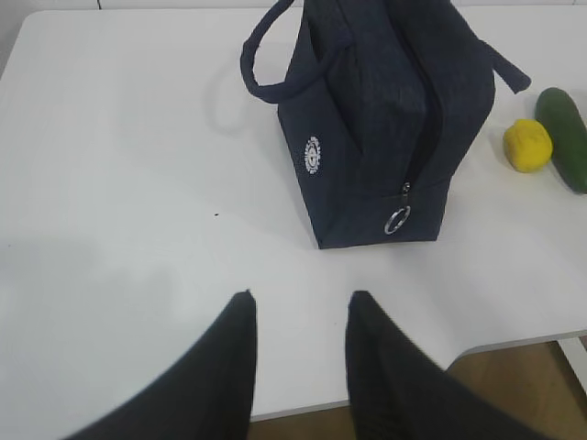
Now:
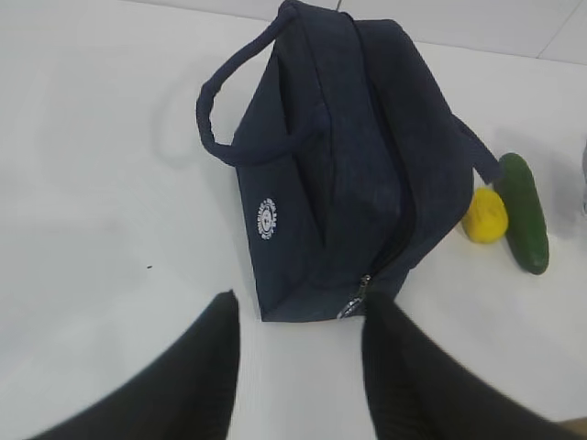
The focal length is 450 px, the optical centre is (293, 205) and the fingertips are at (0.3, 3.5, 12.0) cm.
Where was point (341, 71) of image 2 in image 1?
[361, 4]
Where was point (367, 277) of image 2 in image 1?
[407, 184]
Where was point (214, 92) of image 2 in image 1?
[254, 48]
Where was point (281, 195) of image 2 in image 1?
[320, 126]
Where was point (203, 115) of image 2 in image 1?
[246, 69]
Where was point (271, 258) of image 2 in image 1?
[320, 189]
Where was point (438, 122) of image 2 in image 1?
[455, 33]
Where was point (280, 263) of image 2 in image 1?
[327, 188]
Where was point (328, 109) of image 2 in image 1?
[350, 28]
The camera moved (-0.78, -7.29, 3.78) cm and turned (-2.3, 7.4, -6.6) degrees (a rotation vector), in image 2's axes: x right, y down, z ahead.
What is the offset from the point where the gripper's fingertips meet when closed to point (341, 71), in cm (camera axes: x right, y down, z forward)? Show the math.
Same point in image 1: (361, 4)
Lens distortion: small
With the camera's turn undone = (361, 4) rotated by (2.3, -7.4, 6.6) degrees = (327, -9)
Shift in y = -9 - 71 = -80 px
Pixels from centre = -9 - 205 = -214 px
Depth = (focal length * move down - pixels from centre * move ahead) / shift = (450 * (-7.29) - (-214) * 3.78) / (-80) = (-3280.5 - (-808.92)) / (-80) = -2471.58 / (-80) = 30.9 cm
Right of the camera = (x - centre x) * depth / focal length = (341 - 293) * 30.9 / 450 = 3.3 cm
Down from the camera = (y - centre y) * depth / focal length = (71 - 205) * 30.9 / 450 = -9.2 cm
Offset = (right, down, depth) - fingertips = (3.3, -9.2, 30.9) - (0.3, 3.5, 12.0) = (3.0, -12.7, 18.9) cm
Between the fingers? no
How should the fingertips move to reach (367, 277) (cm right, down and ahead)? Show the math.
Same point in image 1: (407, 184)
Lens distortion: small
With the camera's turn undone = (407, 184) rotated by (2.3, -7.4, 6.6) degrees = (350, 176)
Shift in y = 176 - 277 = -101 px
Pixels from centre = 176 - 205 = -29 px
Depth = (focal length * move down - pixels from centre * move ahead) / shift = (450 * (-7.29) - (-29) * 3.78) / (-101) = (-3280.5 - (-109.62)) / (-101) = -3170.88 / (-101) = 31.4 cm
Right of the camera = (x - centre x) * depth / focal length = (367 - 293) * 31.4 / 450 = 5.2 cm
Down from the camera = (y - centre y) * depth / focal length = (277 - 205) * 31.4 / 450 = 5.0 cm
Offset = (right, down, depth) - fingertips = (5.2, 5.0, 31.4) - (0.3, 3.5, 12.0) = (4.9, 1.5, 19.4) cm
Between the fingers? no
